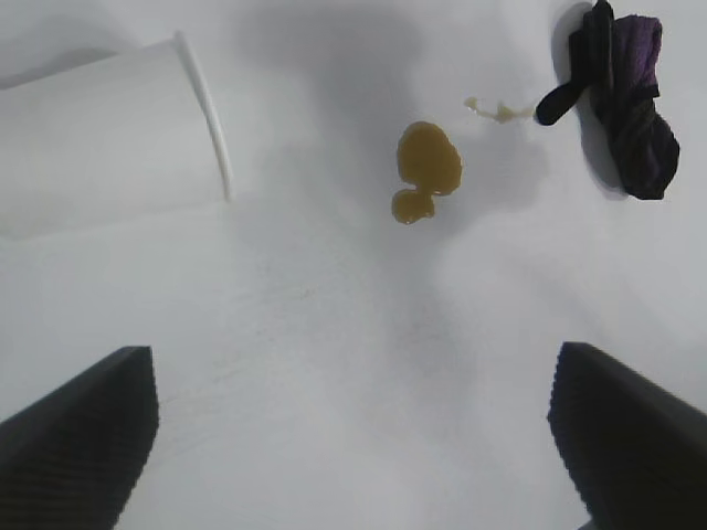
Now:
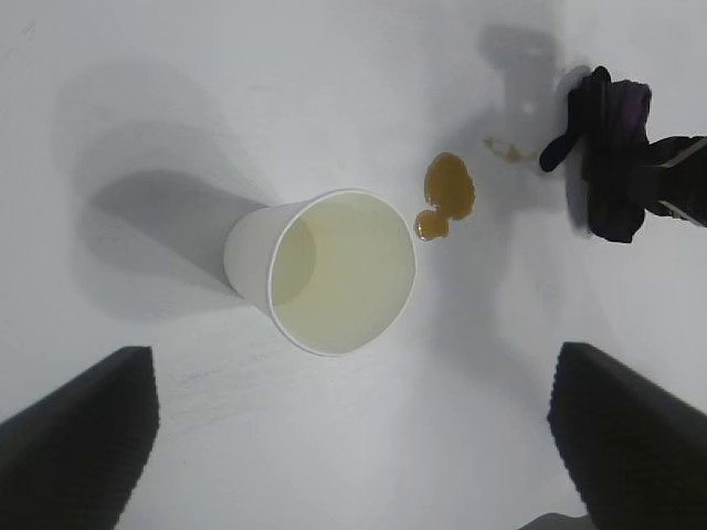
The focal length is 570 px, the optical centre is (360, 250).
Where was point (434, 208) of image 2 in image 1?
[413, 186]
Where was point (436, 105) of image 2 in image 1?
[400, 69]
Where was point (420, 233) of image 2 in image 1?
[399, 217]
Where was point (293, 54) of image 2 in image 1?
[214, 35]
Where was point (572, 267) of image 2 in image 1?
[597, 232]
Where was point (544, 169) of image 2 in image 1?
[543, 123]
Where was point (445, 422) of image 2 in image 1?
[460, 425]
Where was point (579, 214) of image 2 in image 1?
[597, 170]
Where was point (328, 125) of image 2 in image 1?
[269, 109]
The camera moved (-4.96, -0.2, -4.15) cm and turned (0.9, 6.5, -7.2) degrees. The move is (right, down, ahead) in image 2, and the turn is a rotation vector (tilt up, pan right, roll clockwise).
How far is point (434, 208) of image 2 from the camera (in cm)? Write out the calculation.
Same point in image 1: (413, 186)
Lens distortion: small
With the camera's turn undone = (413, 186) rotated by (-0.9, -6.5, 7.2) degrees = (355, 198)
Parallax in x = 355 - 434 = -79 px
Pixels from centre = 355 - 360 = -5 px
Depth = (focal length × move right - pixels from centre × move ahead) / parallax = (570 × (-4.96) - (-5) × (-4.15)) / (-79) = (-2827.2 - 20.75) / (-79) = -2847.95 / (-79) = 36.0 cm
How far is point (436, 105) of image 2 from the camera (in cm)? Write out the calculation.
Same point in image 1: (400, 69)
Lens distortion: small
With the camera's turn undone = (400, 69) rotated by (-0.9, -6.5, 7.2) degrees = (357, 82)
Parallax in x = 357 - 436 = -79 px
Pixels from centre = 357 - 360 = -3 px
Depth = (focal length × move right - pixels from centre × move ahead) / parallax = (570 × (-4.96) - (-3) × (-4.15)) / (-79) = (-2827.2 - 12.45) / (-79) = -2839.65 / (-79) = 35.9 cm
